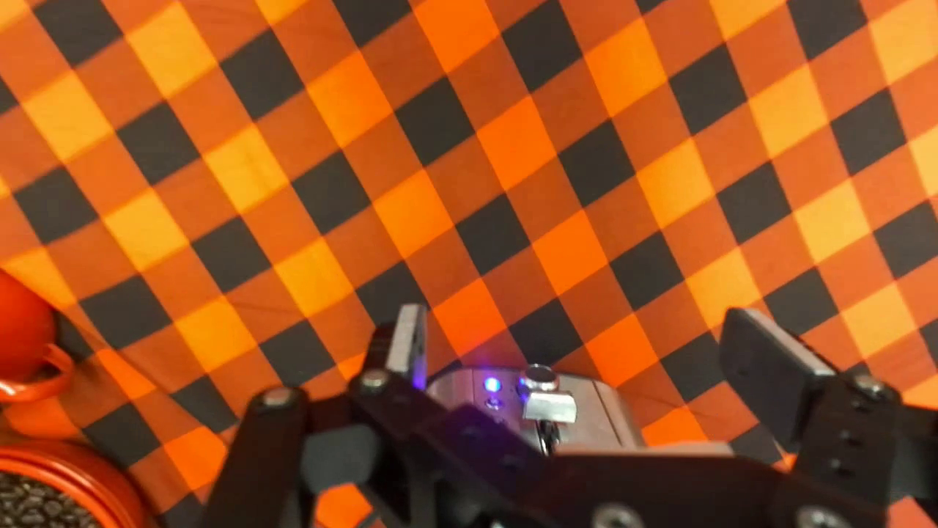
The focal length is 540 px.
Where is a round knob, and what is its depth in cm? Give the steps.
Pixel: (538, 378)
Opposite edges: (521, 377), (558, 377)
Size in pixels = 558 − 521 = 37 px
Real size ≈ 2.3 cm
Distance from the camera = focal length × real size ÷ size in pixels = 540 × 2.3 ÷ 37 = 33.6 cm
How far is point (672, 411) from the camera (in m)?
0.388
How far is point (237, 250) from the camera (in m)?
0.366
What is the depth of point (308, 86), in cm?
34.3
